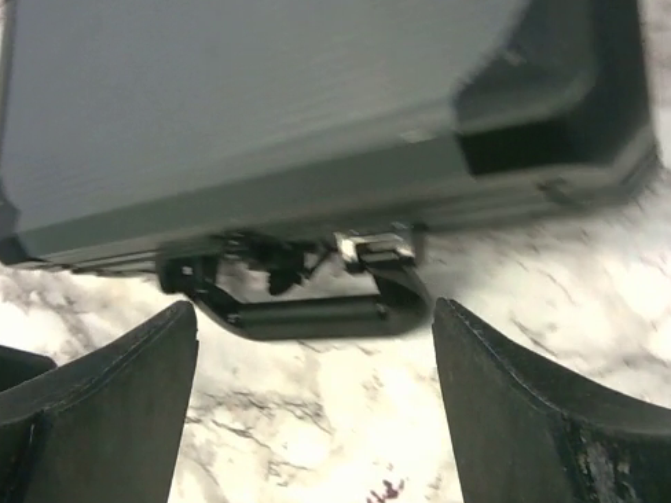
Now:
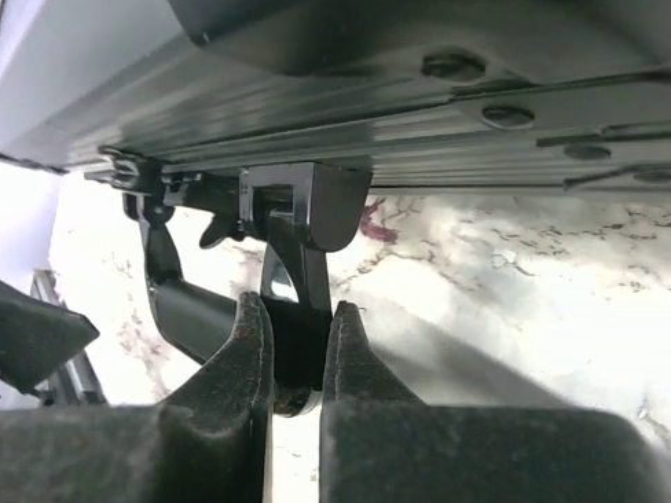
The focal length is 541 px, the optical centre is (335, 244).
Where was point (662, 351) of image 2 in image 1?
[515, 290]
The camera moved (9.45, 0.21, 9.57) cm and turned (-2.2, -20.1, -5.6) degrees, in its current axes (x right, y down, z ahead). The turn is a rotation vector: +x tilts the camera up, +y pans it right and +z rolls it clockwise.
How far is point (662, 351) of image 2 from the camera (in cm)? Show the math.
In image 1: (515, 290)
Lens distortion: small
Without the rotation = (515, 290) rotated by (2.2, 20.1, 5.6) degrees = (758, 308)
Disparity in x = 758 - 662 = 96 px
Pixels from centre = 758 - 335 = 423 px
Depth = (focal length · move right - pixels from centre · move ahead) / disparity = (541 · 9.45 - 423 · 9.57) / 96 = (5112.45 - 4048.11) / 96 = 1064.34 / 96 = 11.1 cm
